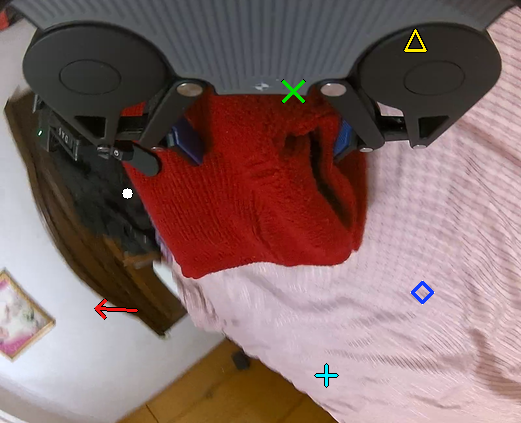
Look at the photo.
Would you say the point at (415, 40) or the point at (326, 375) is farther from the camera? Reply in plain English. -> the point at (326, 375)
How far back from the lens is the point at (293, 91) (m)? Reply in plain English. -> The point at (293, 91) sits about 0.06 m away.
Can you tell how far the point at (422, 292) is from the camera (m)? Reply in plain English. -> About 0.22 m from the camera.
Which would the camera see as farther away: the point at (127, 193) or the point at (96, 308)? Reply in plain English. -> Probably the point at (96, 308).
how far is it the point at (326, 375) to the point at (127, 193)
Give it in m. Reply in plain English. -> ~0.91 m
